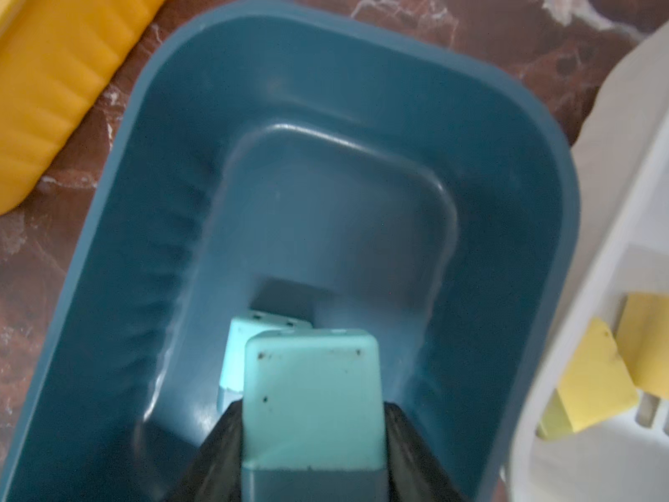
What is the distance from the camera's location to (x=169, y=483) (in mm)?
155

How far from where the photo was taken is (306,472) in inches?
2.95

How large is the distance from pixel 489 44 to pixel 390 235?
11.7 centimetres

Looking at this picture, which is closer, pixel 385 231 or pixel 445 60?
pixel 445 60

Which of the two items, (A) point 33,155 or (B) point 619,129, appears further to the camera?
(A) point 33,155

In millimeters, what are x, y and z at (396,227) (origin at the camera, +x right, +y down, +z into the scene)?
(34, -12, 160)

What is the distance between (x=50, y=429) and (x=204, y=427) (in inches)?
2.78

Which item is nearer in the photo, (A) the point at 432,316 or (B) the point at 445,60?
(B) the point at 445,60

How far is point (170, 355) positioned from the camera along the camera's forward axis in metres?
0.16

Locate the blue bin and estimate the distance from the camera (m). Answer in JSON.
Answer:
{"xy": [107, 260], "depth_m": 0.108}

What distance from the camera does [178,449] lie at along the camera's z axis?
156 millimetres

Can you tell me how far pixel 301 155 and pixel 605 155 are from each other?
0.439 feet

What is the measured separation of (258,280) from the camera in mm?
160

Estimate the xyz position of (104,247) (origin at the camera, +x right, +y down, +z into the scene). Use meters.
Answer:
(-0.092, -0.001, 0.105)

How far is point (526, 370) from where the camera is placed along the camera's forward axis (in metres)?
0.10

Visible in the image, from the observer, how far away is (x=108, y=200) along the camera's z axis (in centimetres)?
10.1

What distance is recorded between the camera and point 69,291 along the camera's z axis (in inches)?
3.88

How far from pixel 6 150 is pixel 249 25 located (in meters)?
0.15
